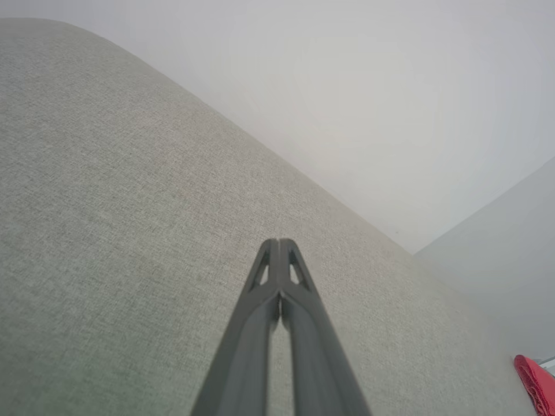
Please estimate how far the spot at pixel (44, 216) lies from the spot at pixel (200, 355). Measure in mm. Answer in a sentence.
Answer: The spot at pixel (44, 216) and the spot at pixel (200, 355) are 127 mm apart.
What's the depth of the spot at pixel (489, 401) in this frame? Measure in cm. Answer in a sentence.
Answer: Measured from the camera, the spot at pixel (489, 401) is 33.7 cm away.
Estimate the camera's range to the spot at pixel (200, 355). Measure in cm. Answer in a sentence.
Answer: The spot at pixel (200, 355) appears at a camera distance of 17.6 cm.
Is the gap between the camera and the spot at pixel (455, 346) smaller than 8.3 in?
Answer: No
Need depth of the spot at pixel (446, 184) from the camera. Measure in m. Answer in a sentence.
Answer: The spot at pixel (446, 184) appears at a camera distance of 0.671 m.
